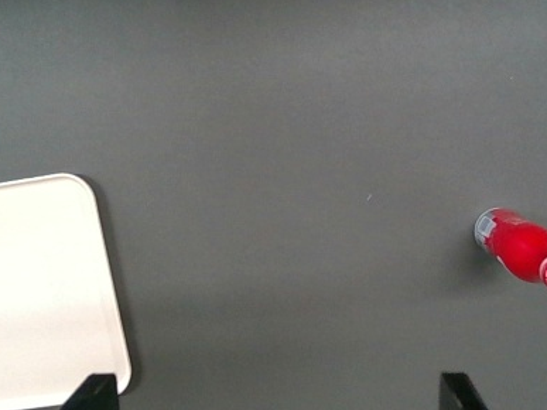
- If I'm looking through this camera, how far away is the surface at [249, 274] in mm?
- 619 mm.
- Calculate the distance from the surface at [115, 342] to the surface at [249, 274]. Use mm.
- 176 mm.
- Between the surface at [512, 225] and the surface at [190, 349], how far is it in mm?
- 378 mm.
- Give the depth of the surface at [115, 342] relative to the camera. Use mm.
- 641 mm.
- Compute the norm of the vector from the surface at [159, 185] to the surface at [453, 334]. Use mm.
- 371 mm.
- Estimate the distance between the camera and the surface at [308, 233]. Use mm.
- 607 mm.
